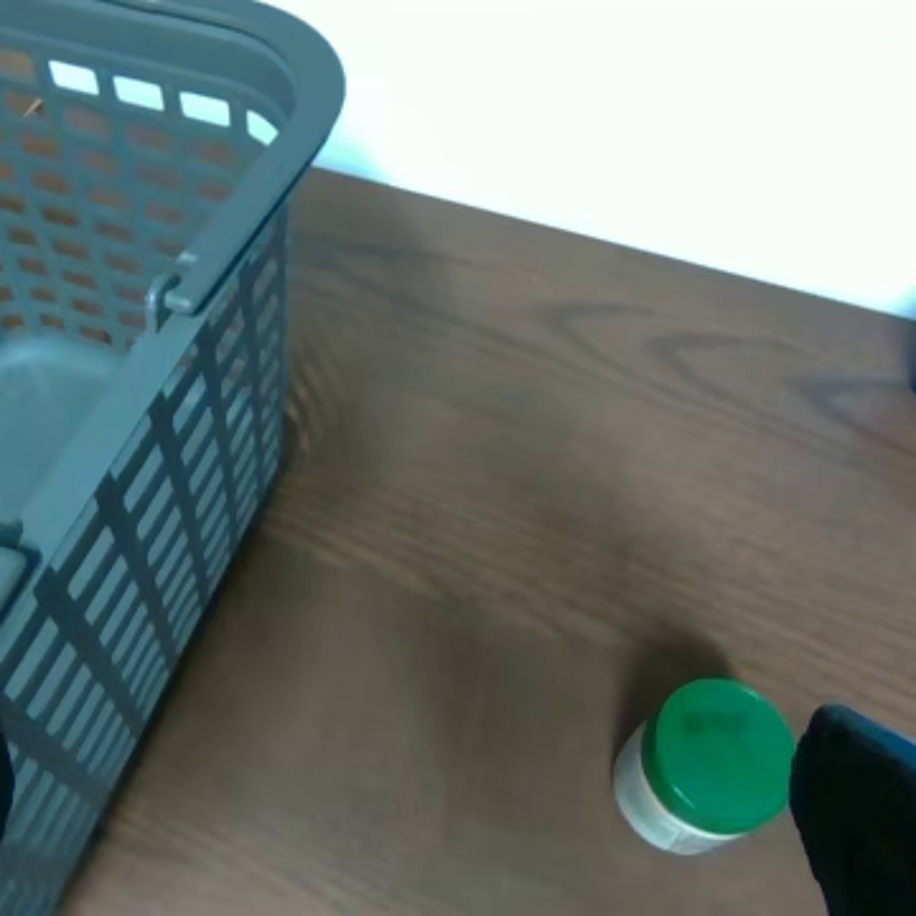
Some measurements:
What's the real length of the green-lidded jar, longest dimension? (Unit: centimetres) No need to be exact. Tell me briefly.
Looks like 9 cm.

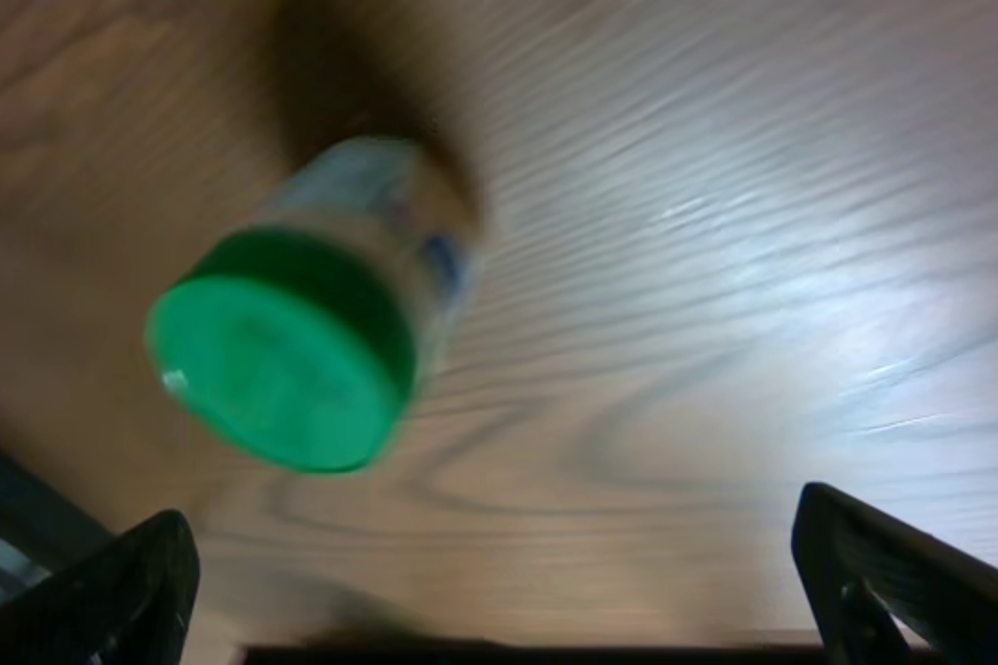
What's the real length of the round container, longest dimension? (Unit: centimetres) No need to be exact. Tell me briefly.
Looks like 10 cm.

